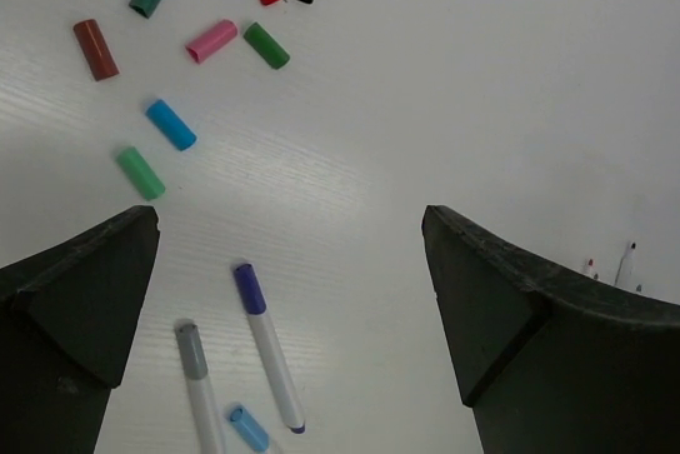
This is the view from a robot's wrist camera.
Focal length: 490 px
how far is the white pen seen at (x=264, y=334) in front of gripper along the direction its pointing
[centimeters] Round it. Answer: About 3 centimeters, forward only.
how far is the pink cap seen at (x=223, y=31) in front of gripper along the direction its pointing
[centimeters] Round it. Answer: About 16 centimeters, forward only.
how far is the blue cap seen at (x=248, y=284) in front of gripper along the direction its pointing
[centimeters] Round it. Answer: About 5 centimeters, forward only.
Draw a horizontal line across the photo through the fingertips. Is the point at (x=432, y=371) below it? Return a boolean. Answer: True.
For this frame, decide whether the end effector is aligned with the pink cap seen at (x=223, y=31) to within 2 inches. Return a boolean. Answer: False
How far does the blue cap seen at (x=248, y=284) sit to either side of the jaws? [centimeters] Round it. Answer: 3 centimeters left or so.
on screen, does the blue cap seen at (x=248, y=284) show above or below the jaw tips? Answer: The blue cap seen at (x=248, y=284) appears below the jaw tips in the camera image.
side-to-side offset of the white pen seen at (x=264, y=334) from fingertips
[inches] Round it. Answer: Just about 1 inch left.
